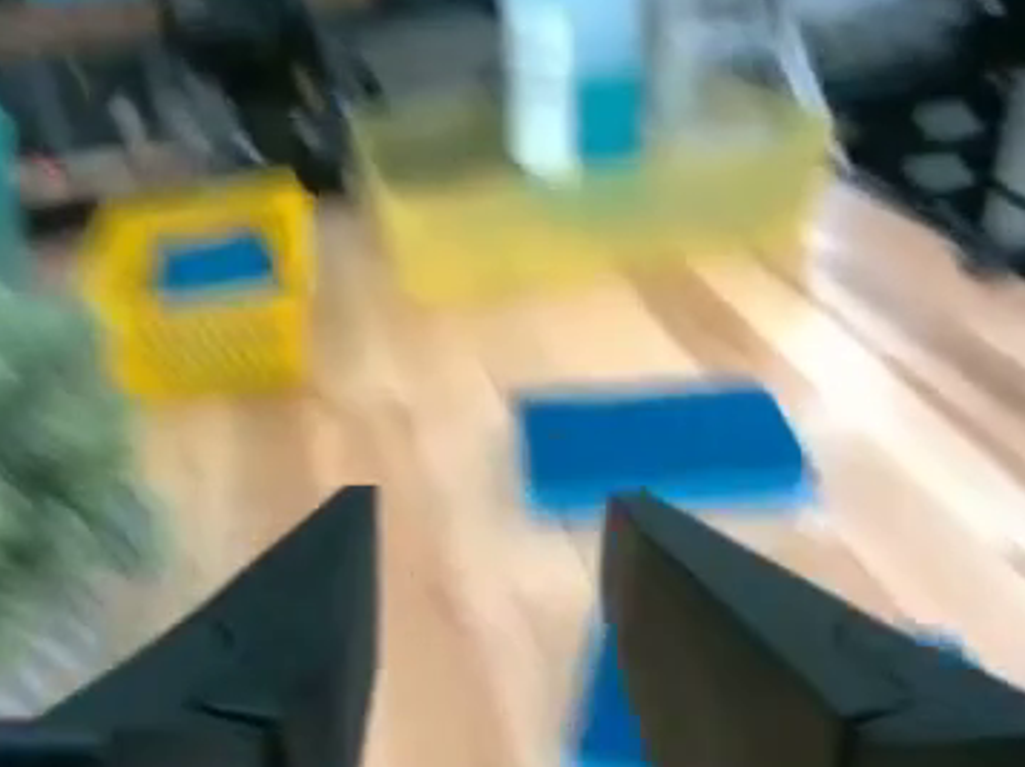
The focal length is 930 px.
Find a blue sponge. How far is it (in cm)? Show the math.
Pixel: (687, 443)
Opposite edges: (523, 457), (798, 442)
Span in pixels = sqrt((798 - 523)^2 + (457 - 442)^2) = 275 px
Physical span ≈ 10.5 cm
Depth = focal length * physical span / span in pixels = 930 * 10.5 / 275 = 35.5 cm
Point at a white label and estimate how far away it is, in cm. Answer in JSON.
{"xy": [541, 56], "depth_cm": 55.2}
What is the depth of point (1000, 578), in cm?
30.2
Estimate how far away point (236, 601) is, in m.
0.074
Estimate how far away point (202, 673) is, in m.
0.063
